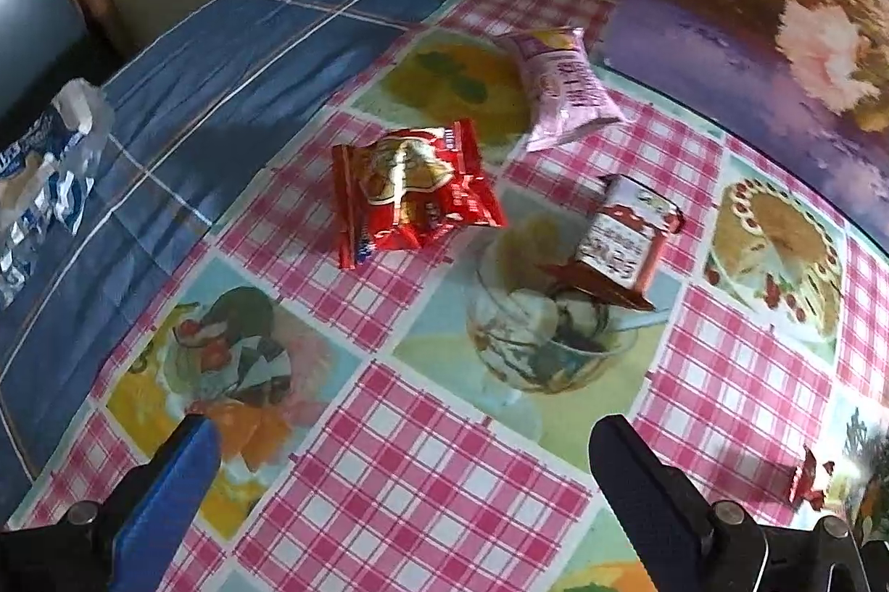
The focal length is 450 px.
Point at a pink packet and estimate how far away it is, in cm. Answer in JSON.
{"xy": [563, 85], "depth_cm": 23.1}
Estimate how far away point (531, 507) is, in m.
0.174
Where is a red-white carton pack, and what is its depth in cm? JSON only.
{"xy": [621, 239], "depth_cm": 19.6}
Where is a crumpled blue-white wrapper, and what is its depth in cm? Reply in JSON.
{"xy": [35, 169], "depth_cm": 27.6}
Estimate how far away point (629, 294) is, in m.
0.187
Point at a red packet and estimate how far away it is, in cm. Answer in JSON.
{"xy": [414, 193], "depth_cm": 21.2}
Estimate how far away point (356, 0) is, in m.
0.359
